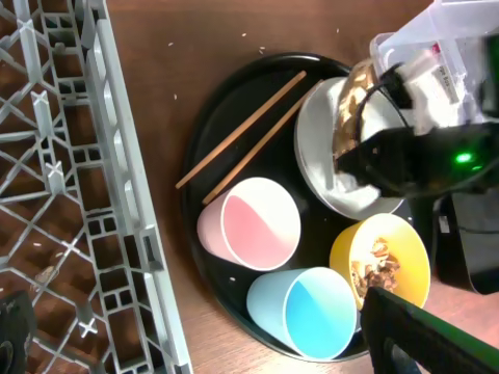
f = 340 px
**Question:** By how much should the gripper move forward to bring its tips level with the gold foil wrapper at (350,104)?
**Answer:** 281 mm along the approach axis.

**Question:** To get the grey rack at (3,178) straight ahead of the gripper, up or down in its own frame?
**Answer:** Move the gripper down.

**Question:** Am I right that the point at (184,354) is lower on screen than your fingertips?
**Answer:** Yes.

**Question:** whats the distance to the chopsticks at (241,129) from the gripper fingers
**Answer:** The chopsticks at (241,129) are 306 mm away.

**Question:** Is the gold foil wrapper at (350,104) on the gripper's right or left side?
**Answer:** I'm going with right.

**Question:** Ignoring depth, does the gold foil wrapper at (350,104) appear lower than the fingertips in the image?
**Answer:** No.

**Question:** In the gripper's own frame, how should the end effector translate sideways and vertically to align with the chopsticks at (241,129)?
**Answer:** You'd move 47 mm right and 36 mm down.

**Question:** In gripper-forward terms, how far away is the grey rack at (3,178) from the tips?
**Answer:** The grey rack at (3,178): 193 mm.

